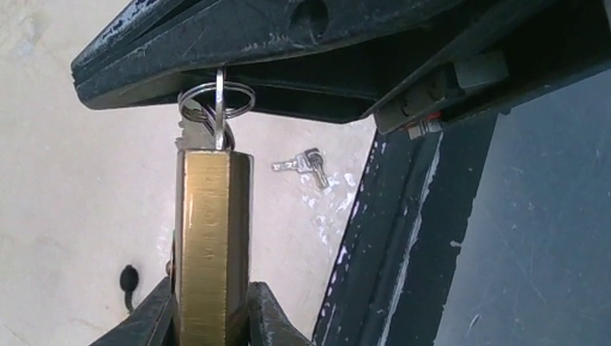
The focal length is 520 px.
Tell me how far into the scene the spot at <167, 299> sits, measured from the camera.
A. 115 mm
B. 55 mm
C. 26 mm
A
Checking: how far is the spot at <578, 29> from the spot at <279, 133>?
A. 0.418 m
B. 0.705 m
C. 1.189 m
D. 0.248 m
A
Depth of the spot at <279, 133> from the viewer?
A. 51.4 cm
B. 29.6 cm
A
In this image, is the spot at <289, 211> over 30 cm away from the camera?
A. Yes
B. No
A
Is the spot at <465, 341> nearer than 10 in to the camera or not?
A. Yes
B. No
B
